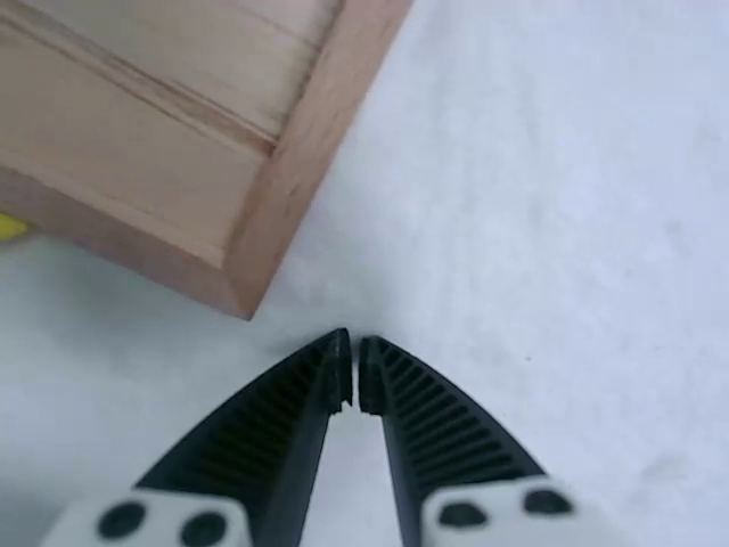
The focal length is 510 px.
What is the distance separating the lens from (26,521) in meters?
0.152

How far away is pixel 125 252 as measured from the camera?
4.42 inches

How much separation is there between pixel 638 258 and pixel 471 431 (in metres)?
0.056

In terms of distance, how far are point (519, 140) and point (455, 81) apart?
0.058ft

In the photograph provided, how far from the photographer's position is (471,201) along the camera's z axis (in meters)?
0.109

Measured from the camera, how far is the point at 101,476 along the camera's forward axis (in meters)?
0.143

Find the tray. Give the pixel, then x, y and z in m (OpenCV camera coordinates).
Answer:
(309,160), at (-0.014, -0.022, 0.101)

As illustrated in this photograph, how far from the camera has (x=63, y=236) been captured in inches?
4.36

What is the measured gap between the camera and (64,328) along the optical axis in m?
0.123

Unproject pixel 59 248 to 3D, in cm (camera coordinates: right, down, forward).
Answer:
(-7.1, -0.6, 11.5)

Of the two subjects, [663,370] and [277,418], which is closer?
[277,418]

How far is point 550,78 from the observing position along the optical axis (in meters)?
0.098

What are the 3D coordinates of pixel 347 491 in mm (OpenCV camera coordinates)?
(-9, 61, 144)

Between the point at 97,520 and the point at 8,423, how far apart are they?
0.090 metres

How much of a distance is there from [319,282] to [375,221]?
0.064ft

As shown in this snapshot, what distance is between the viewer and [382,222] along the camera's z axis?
0.111 metres
